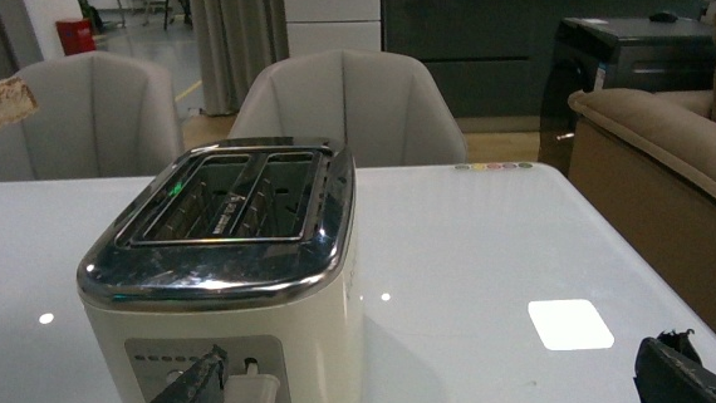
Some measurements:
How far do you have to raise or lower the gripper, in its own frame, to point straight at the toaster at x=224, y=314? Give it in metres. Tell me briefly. Go 0.084 m down.
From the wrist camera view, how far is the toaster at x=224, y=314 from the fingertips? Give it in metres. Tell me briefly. About 0.167 m straight-line.
